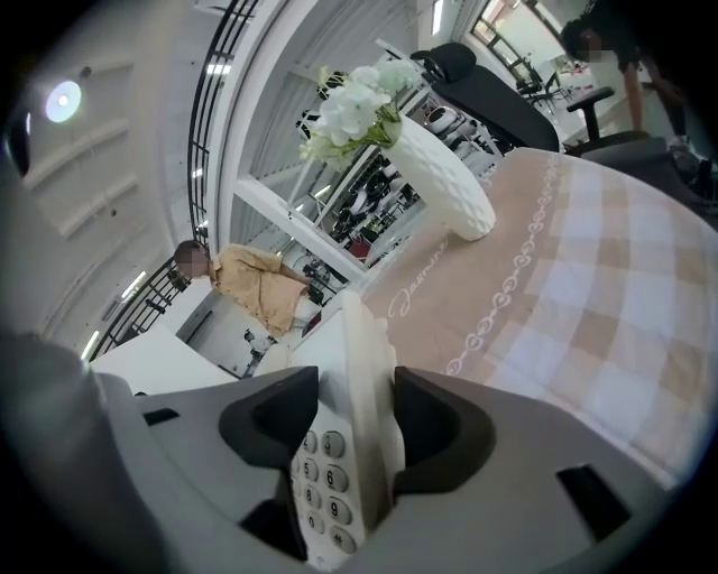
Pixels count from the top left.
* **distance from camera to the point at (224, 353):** 10.9 ft
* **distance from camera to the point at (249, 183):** 5.7 ft
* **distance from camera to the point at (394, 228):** 7.1 ft
